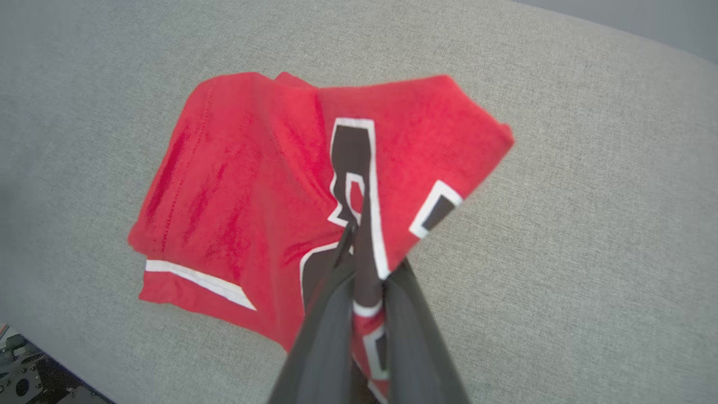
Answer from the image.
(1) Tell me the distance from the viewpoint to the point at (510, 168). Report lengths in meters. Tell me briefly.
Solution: Looking through the camera, the point at (510, 168) is about 0.216 m away.
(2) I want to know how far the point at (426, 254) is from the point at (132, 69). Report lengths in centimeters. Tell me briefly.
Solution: The point at (426, 254) and the point at (132, 69) are 33.6 cm apart.
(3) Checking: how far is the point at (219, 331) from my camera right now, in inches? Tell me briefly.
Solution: The depth of the point at (219, 331) is 7.9 in.
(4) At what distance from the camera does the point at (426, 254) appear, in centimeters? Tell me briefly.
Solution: From the viewpoint of this photo, the point at (426, 254) is 20.0 cm away.
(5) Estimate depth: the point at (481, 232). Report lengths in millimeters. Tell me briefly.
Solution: Looking through the camera, the point at (481, 232) is about 202 mm away.
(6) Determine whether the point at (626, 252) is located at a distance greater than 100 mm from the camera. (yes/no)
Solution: yes
